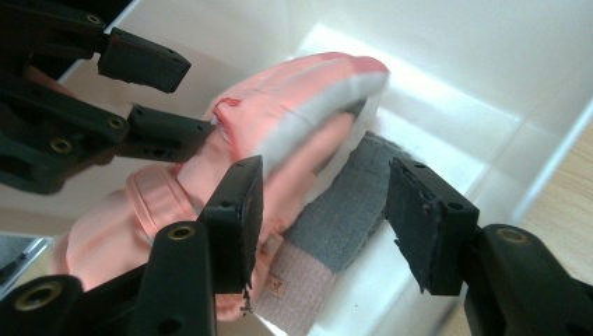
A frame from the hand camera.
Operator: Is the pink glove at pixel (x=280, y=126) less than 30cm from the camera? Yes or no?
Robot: Yes.
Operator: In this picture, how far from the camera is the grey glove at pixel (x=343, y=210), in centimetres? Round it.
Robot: I'd say 21cm.
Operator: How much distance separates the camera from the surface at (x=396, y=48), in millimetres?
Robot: It's about 254mm away.
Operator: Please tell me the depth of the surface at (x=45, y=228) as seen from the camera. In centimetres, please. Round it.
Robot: About 19cm from the camera.
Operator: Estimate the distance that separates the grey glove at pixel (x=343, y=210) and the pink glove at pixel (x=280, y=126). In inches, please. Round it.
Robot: Somewhere around 3in.
